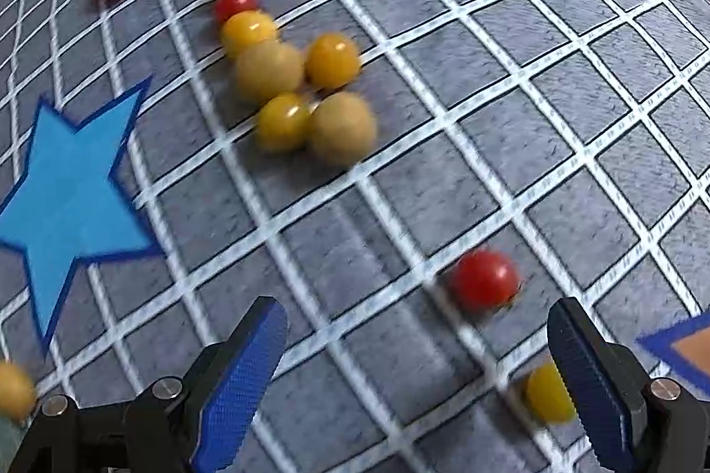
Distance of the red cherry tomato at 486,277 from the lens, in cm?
Roughly 12.8 centimeters from the viewpoint.

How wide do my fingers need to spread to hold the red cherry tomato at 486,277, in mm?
Around 21 millimeters across.

